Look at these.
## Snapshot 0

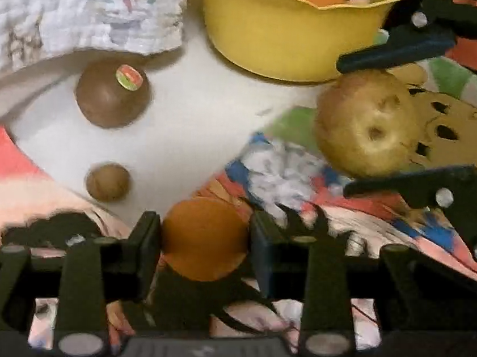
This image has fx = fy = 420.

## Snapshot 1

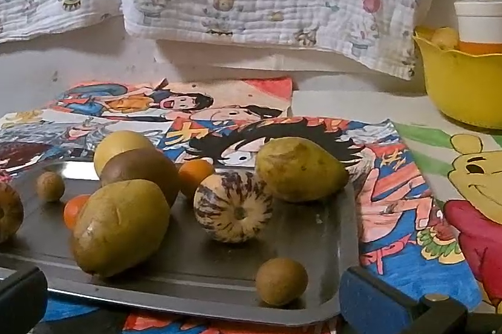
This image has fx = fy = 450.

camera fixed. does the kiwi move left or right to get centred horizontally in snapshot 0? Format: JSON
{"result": "right"}
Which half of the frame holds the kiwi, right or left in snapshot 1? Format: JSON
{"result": "left"}
